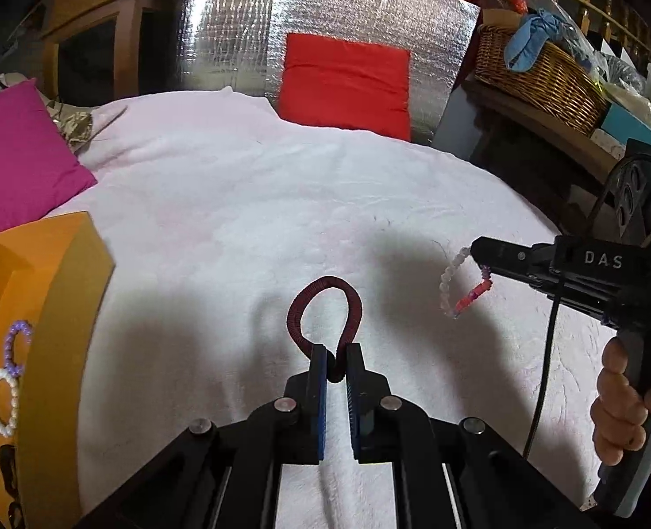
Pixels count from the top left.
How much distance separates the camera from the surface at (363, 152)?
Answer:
About 48.4 centimeters
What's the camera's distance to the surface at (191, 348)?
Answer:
About 16.9 centimeters
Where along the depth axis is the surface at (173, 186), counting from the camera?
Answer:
About 31.6 centimeters
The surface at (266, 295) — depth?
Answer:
About 21.4 centimeters
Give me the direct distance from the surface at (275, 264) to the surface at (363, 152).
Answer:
About 34.5 centimeters
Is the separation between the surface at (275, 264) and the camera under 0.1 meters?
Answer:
No
